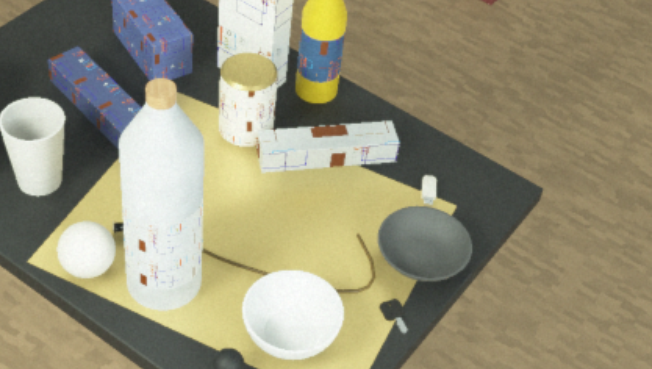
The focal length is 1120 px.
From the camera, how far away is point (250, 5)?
58.22 inches

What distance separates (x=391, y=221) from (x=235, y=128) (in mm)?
244

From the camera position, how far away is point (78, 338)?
2.044 metres

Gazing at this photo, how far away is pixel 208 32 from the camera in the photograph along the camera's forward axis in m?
1.650

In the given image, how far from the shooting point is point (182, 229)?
120.9cm

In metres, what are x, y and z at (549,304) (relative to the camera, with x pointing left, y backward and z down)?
(-0.440, -2.199, 0.235)

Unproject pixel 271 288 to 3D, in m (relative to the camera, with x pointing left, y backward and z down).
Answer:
(0.064, -1.305, 0.121)

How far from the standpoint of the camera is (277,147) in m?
1.449

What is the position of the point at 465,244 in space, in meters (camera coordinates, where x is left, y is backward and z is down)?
(-0.173, -1.387, 0.075)

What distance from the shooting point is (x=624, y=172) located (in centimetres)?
246.7

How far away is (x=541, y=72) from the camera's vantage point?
2.671 meters

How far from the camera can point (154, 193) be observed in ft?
3.792

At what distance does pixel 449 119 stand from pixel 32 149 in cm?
135.9

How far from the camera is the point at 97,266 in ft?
4.236
